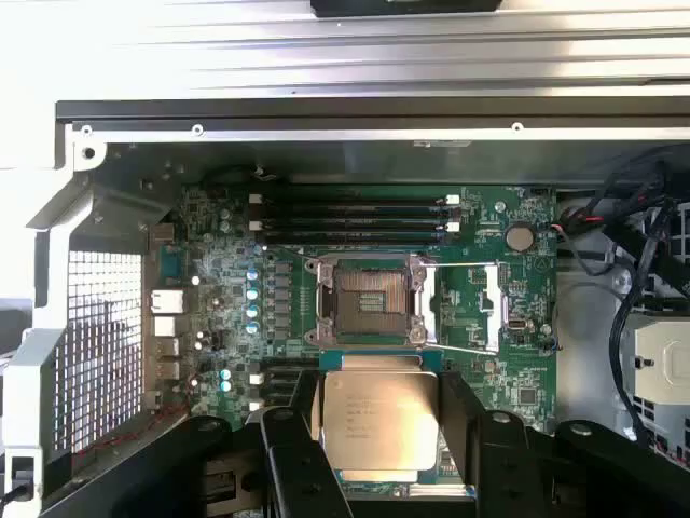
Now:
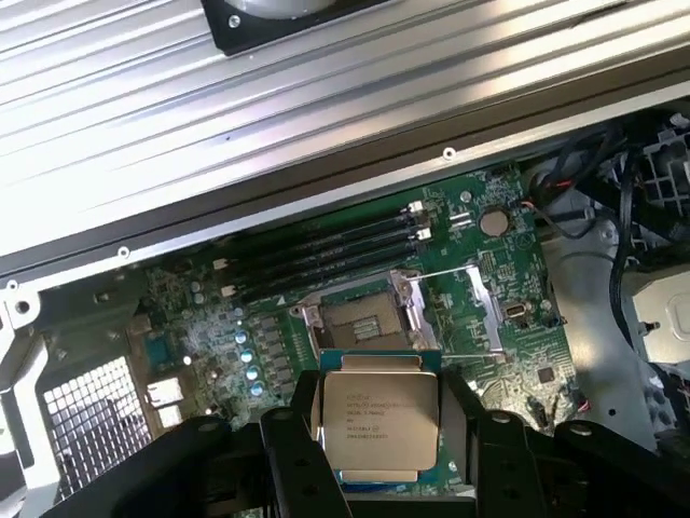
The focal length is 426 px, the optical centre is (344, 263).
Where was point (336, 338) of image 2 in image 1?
[341, 303]
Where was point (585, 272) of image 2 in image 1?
[590, 311]
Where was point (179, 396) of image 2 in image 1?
[179, 310]
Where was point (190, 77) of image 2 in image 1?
[277, 25]
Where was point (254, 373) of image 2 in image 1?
[254, 312]
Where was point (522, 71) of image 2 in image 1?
hidden
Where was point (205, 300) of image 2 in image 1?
[229, 230]
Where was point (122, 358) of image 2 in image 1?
[138, 256]
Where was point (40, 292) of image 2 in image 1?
[109, 144]
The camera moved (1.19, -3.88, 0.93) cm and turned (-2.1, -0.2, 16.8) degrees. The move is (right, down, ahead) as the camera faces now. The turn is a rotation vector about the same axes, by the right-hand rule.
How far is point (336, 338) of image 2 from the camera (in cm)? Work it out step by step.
Same point in image 1: (341, 303)
Lens distortion: small
Without the rotation = (341, 303) rotated by (2.1, 0.2, -16.8) degrees = (352, 286)
Disparity in y = 286 - 338 = -52 px
Pixels from centre = 286 - 263 = 23 px
Depth = (focal length × move down - pixels from centre × move ahead) / disparity = (426 × (-3.88) - 23 × 0.93) / (-52) = (-1652.88 - 21.39) / (-52) = -1674.27 / (-52) = 32.2 cm
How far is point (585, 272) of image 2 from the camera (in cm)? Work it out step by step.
Same point in image 1: (590, 311)
Lens distortion: small
Without the rotation = (590, 311) rotated by (2.1, 0.2, -16.8) degrees = (593, 222)
Disparity in y = 222 - 272 = -50 px
Pixels from centre = 222 - 263 = -41 px
Depth = (focal length × move down - pixels from centre × move ahead) / disparity = (426 × (-3.88) - (-41) × 0.93) / (-50) = (-1652.88 - (-38.13)) / (-50) = -1614.75 / (-50) = 32.3 cm
